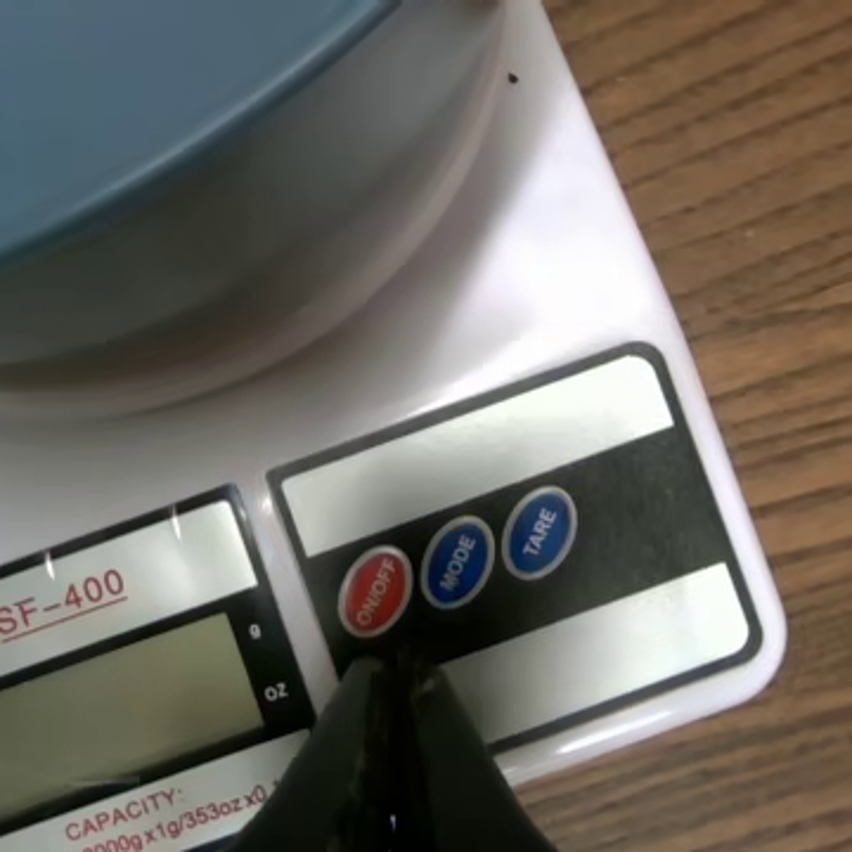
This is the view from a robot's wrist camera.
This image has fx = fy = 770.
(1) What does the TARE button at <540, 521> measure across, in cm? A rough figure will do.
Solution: 1 centimetre
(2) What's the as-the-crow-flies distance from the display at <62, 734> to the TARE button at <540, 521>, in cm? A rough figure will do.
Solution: 9 centimetres
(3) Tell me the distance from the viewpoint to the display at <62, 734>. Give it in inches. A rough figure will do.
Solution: 5 inches
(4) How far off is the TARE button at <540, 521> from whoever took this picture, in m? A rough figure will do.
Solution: 0.13 metres
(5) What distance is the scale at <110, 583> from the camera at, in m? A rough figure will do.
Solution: 0.13 metres
